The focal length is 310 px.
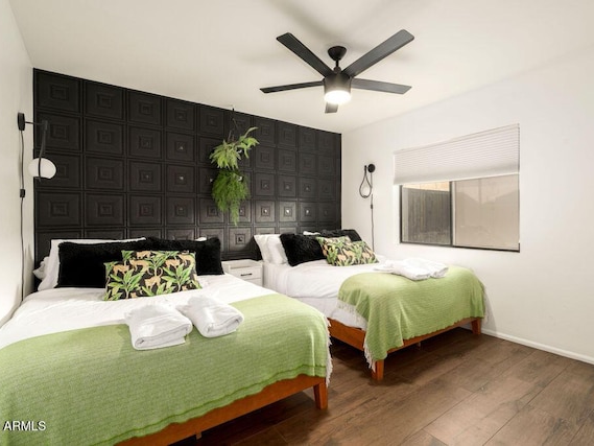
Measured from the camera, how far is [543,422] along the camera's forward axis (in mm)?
1806

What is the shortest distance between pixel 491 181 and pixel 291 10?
3057 millimetres

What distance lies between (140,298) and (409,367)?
212cm

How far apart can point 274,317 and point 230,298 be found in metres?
0.49

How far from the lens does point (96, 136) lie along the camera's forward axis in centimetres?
304

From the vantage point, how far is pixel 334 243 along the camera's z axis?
3.51 m

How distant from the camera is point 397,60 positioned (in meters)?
2.59

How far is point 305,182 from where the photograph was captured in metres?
4.47

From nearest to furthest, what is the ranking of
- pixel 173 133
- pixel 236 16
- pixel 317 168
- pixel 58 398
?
1. pixel 58 398
2. pixel 236 16
3. pixel 173 133
4. pixel 317 168

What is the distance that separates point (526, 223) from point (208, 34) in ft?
10.3

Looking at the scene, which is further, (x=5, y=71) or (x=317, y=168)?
(x=317, y=168)

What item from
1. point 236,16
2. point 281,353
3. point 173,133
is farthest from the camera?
point 173,133

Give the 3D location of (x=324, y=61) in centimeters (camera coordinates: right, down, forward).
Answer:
(23, -136, 263)

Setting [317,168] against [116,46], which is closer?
[116,46]

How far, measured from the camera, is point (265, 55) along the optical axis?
8.37ft

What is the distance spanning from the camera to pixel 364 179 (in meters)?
4.45

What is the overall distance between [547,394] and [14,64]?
418 centimetres

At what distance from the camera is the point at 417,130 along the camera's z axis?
378 centimetres

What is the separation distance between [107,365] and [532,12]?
310 cm

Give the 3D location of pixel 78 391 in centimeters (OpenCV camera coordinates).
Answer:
(-86, 66, 125)

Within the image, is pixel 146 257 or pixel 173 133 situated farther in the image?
pixel 173 133

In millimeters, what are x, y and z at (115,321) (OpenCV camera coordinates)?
(-1001, 542, 1748)

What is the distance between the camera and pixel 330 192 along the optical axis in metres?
4.75
